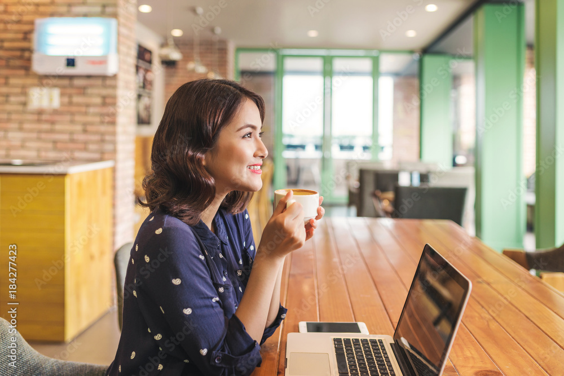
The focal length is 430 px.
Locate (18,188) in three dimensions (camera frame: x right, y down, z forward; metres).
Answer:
(-1.53, 0.00, 2.52)

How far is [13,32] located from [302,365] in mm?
3361

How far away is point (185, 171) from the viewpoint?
3.11 feet

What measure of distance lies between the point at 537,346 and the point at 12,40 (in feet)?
12.0

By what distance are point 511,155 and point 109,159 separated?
4293 mm

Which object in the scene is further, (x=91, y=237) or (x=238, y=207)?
(x=91, y=237)

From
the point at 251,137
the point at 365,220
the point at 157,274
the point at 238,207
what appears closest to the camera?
the point at 157,274

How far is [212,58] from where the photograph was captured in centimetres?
756

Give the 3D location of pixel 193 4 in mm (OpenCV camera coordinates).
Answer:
(-1156, -2385, 5633)

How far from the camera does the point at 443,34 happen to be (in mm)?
6832

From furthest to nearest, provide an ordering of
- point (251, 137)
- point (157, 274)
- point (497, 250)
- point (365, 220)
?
1. point (497, 250)
2. point (365, 220)
3. point (251, 137)
4. point (157, 274)

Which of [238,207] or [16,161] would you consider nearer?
[238,207]

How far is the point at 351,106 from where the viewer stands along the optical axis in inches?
332

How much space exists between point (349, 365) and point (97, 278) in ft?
8.23

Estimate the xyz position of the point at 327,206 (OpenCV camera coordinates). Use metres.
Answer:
(0.90, 0.35, 8.46)

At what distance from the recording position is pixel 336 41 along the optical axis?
7.73 metres

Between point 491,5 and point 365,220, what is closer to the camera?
point 365,220

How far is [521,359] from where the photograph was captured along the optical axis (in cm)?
94

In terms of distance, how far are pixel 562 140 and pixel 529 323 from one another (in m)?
2.99

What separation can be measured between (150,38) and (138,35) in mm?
534

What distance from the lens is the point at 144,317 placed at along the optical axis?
874 millimetres

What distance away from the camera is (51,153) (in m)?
3.18

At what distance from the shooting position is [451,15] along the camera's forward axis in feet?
19.3
